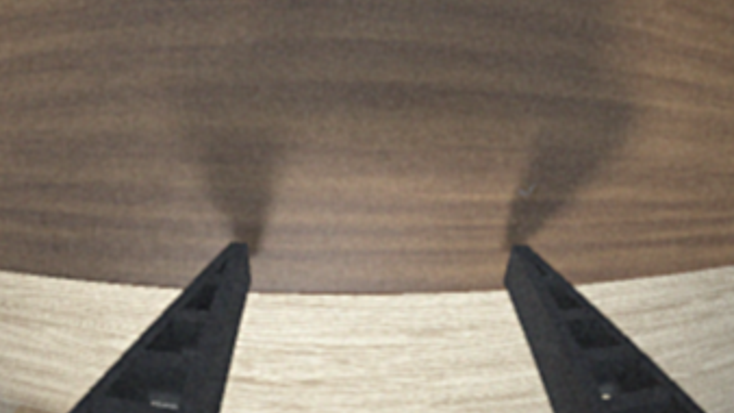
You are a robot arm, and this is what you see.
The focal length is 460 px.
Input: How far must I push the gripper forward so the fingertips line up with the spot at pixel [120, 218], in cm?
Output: The spot at pixel [120, 218]: 0.8 cm.
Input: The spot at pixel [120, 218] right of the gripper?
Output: Nope
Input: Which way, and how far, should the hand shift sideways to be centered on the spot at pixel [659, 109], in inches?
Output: 3.3 in to the right, approximately.
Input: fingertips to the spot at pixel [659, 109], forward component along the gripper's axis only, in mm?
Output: That'd be 20 mm.
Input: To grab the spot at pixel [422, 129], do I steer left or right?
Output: Right, no doubt.
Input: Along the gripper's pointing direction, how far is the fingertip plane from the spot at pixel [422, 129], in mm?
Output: The spot at pixel [422, 129]: 16 mm.
